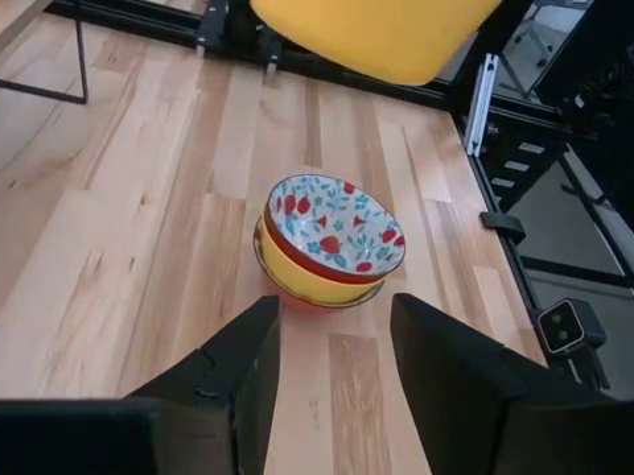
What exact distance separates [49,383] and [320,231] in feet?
0.811

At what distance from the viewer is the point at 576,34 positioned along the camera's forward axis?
273.2 centimetres

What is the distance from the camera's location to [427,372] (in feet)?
0.278

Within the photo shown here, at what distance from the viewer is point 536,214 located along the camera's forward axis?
7.105 feet

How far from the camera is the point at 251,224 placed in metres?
0.442

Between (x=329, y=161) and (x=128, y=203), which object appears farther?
(x=329, y=161)

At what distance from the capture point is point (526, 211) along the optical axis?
2.158 m

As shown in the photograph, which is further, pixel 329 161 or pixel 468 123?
pixel 468 123

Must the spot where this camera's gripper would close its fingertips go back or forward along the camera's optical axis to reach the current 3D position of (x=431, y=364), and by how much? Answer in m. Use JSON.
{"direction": "back", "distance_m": 0.027}

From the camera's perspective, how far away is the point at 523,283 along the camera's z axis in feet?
1.650

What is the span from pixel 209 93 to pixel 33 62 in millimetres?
213

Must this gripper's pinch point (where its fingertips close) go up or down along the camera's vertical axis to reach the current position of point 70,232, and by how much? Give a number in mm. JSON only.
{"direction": "up", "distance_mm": 24}

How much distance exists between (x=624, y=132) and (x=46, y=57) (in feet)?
8.786

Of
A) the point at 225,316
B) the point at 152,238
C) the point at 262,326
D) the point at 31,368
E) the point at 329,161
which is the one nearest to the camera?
the point at 262,326

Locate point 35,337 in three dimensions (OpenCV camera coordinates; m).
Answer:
(-0.211, 0.075, 0.309)

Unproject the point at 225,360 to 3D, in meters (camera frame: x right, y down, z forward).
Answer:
(-0.015, 0.020, 0.069)

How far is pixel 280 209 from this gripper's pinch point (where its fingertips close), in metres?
0.267

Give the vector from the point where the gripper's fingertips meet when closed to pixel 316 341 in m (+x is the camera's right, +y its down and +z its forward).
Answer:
(-0.007, 0.071, 0.268)

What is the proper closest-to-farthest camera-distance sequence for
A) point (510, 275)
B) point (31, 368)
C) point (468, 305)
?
1. point (31, 368)
2. point (468, 305)
3. point (510, 275)

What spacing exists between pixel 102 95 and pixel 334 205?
32.6 cm

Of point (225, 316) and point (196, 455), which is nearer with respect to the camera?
point (196, 455)

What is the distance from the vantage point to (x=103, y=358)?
12.36 inches

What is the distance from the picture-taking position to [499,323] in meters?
0.453

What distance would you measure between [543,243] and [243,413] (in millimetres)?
2231

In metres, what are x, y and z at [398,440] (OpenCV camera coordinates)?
(0.065, 0.162, 0.341)

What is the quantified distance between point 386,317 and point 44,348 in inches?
11.43

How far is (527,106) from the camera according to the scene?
0.770 metres
